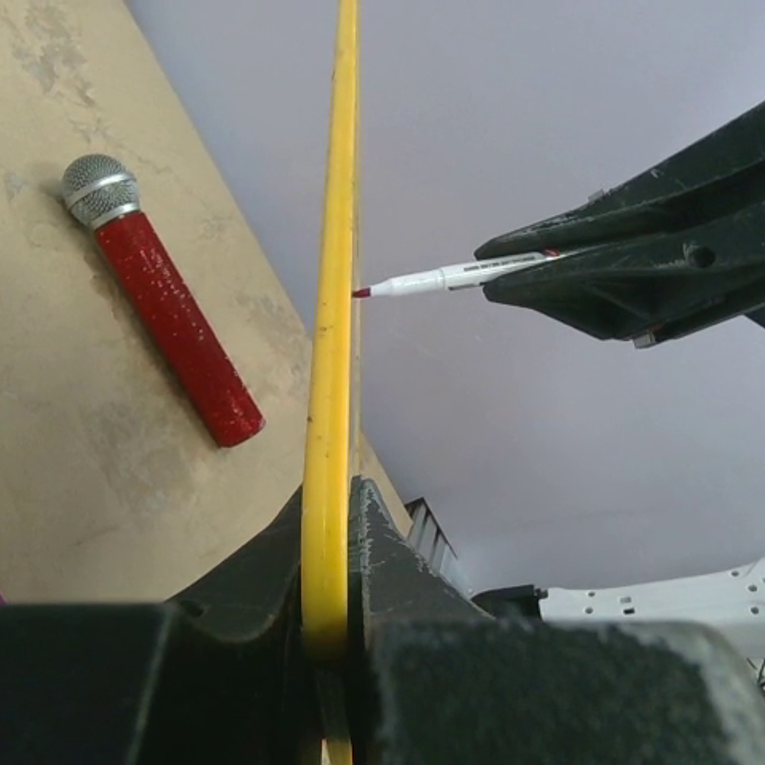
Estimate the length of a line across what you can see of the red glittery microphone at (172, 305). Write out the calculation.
True size: about 22.7 cm
Edges: (79, 158), (254, 433)
Size in pixels = sqrt((254 - 79)^2 + (433 - 158)^2) = 326 px
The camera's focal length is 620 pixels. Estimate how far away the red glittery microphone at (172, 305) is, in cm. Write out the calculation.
Distance from the camera = focal length * true size / size in pixels = 620 * 22.7 / 326 = 43.2 cm
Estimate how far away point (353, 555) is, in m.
0.093
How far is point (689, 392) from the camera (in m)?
0.704
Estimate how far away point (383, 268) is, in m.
0.735
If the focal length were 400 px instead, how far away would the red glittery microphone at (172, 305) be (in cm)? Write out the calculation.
Distance from the camera = focal length * true size / size in pixels = 400 * 22.7 / 326 = 27.9 cm
